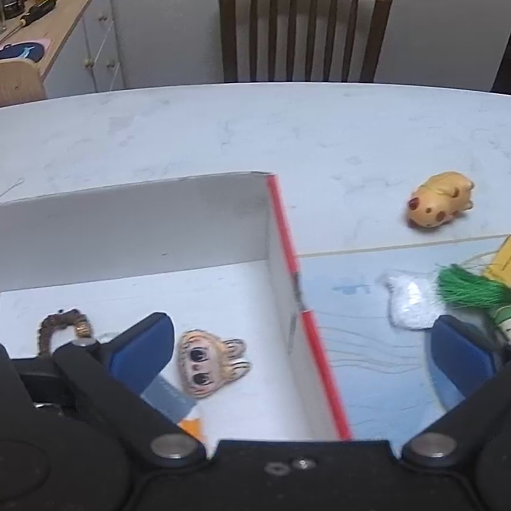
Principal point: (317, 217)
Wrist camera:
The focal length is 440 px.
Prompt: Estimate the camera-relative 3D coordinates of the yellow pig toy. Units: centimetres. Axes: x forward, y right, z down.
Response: (42.4, 13.6, -1.6)

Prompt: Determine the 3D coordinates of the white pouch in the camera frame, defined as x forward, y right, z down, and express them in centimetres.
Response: (36.9, 8.9, 7.1)

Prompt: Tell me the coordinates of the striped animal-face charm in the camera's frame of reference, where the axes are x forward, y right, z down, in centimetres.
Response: (30.1, -7.0, 10.3)

